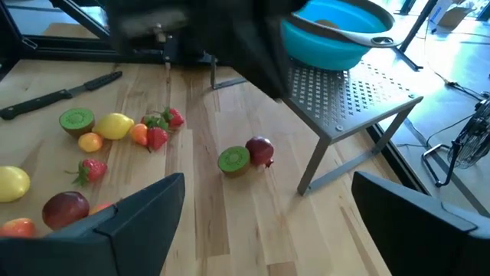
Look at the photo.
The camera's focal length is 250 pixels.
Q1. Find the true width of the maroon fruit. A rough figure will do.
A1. 4cm

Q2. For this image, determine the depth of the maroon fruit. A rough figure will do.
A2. 40cm

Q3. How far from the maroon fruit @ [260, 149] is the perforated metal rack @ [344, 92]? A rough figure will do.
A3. 15cm

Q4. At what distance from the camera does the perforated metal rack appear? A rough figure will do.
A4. 36cm

